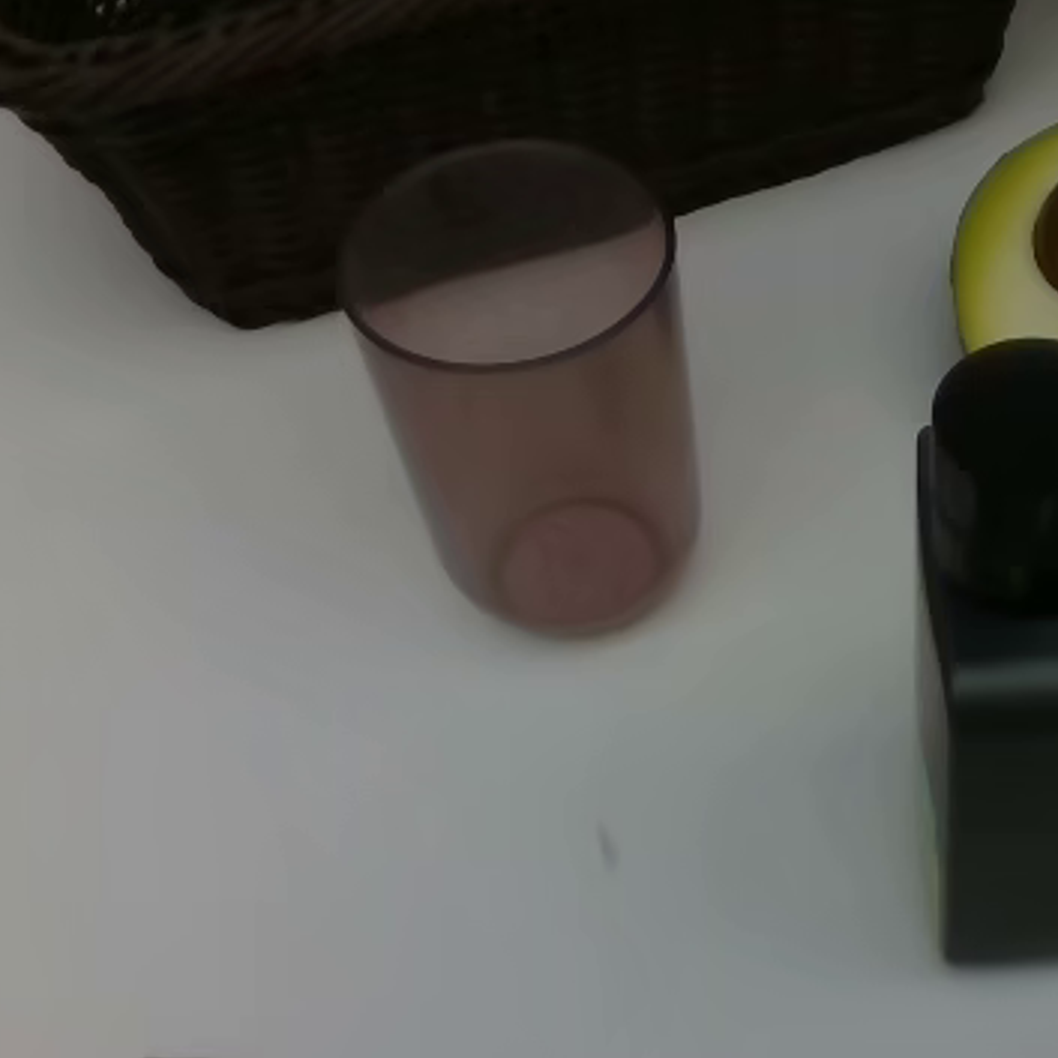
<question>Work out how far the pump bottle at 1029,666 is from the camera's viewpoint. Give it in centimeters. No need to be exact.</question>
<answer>29 centimeters</answer>
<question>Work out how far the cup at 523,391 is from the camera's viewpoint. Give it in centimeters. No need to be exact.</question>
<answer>35 centimeters</answer>
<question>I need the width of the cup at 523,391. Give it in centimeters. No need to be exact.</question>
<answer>6 centimeters</answer>
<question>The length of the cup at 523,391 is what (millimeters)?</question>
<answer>111 millimeters</answer>
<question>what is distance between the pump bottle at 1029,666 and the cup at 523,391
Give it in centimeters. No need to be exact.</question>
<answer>12 centimeters</answer>
